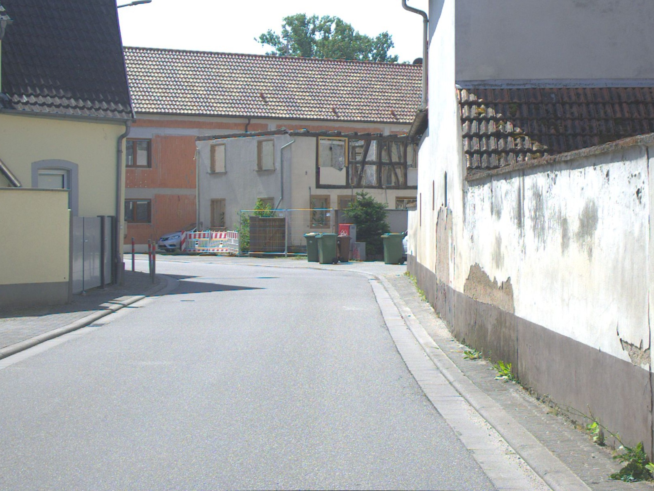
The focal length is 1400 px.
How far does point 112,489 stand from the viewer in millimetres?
8024

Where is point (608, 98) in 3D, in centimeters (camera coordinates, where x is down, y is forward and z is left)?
(-176, 1689, -340)

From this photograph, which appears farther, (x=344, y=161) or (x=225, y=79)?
(x=225, y=79)

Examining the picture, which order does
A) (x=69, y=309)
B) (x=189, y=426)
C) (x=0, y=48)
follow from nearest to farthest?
(x=189, y=426), (x=69, y=309), (x=0, y=48)

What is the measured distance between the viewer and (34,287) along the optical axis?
25.2 metres

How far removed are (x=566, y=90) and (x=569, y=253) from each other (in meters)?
6.93

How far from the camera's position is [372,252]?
52.5 metres

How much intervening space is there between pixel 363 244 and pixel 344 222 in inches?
336

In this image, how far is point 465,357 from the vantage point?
50.3 ft

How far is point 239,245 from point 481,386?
50.1 meters

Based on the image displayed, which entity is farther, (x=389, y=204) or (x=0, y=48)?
(x=389, y=204)

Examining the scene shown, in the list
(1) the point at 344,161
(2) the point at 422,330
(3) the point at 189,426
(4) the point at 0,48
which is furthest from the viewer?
(1) the point at 344,161

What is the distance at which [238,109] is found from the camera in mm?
71702

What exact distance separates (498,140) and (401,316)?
6.78m

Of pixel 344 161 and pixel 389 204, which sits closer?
pixel 389 204

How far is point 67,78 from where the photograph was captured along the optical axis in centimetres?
3255

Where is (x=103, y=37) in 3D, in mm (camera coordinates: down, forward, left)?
(-5029, 34148, 5443)

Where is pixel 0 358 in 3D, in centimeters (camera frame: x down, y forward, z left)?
(129, 1614, 376)

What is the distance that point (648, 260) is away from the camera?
26.4 ft

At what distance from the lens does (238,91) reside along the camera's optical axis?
72875mm

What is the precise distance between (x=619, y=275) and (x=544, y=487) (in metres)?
1.47

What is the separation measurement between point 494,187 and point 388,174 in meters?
48.3

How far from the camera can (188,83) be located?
72226 mm
